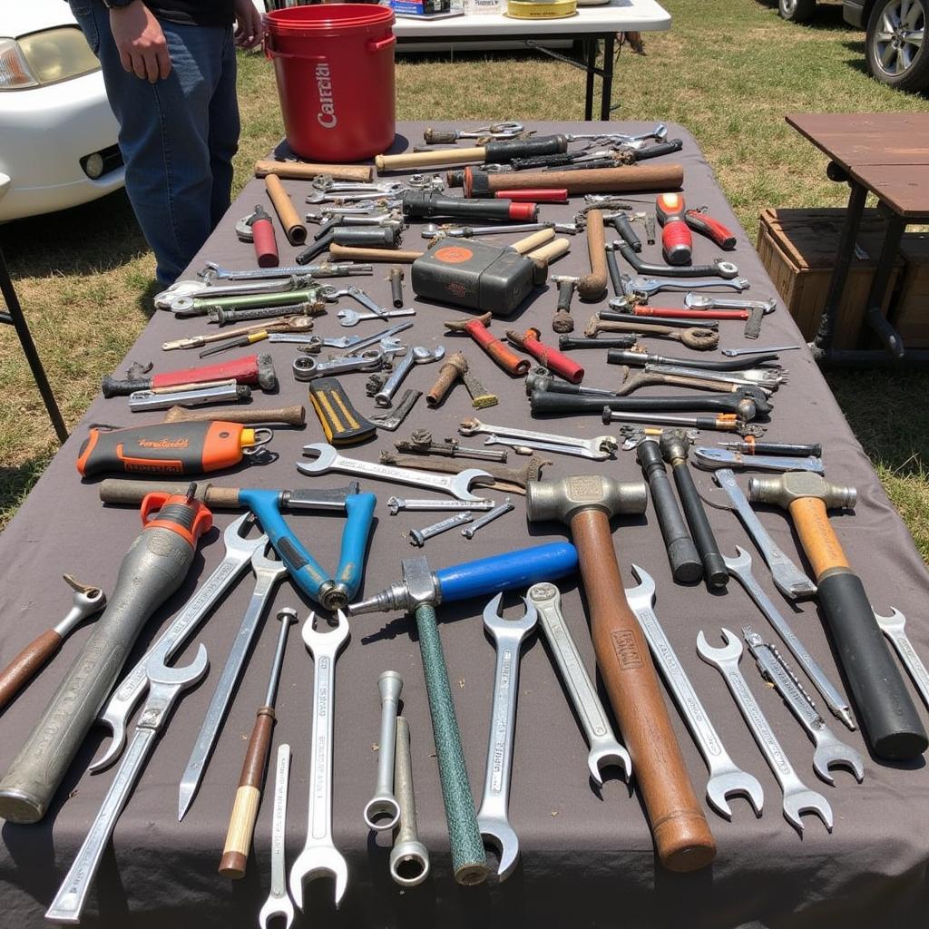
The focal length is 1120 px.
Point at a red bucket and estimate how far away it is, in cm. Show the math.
Location: (336, 79)
Endpoints: (320, 4), (350, 161)
Size in pixels = sqrt((350 - 320)**2 + (161 - 4)**2) = 160 px
True size ~ 30.6 cm
Depth = focal length * true size / size in pixels = 1120 * 30.6 / 160 = 214.2 cm
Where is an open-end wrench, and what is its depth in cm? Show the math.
Location: (320, 766)
Endpoints: (301, 907), (340, 610)
Size in pixels = sqrt((340 - 301)**2 + (907 - 610)**2) = 300 px
True size ~ 26.1 cm
Depth = focal length * true size / size in pixels = 1120 * 26.1 / 300 = 97.4 cm
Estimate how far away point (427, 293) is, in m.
1.720
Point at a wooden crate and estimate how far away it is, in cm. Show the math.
Location: (814, 265)
Endpoints: (780, 209), (874, 343)
Size in pixels = sqrt((874 - 780)**2 + (343 - 209)**2) = 164 px
True size ~ 37.6 cm
Depth = focal length * true size / size in pixels = 1120 * 37.6 / 164 = 256.8 cm
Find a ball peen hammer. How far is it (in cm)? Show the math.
Location: (629, 661)
Endpoints: (573, 477), (690, 867)
Size in pixels = sqrt((690 - 573)**2 + (867 - 477)**2) = 407 px
True size ~ 37.1 cm
Depth = focal length * true size / size in pixels = 1120 * 37.1 / 407 = 102.1 cm
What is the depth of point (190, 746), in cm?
100.7
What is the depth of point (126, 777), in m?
0.969
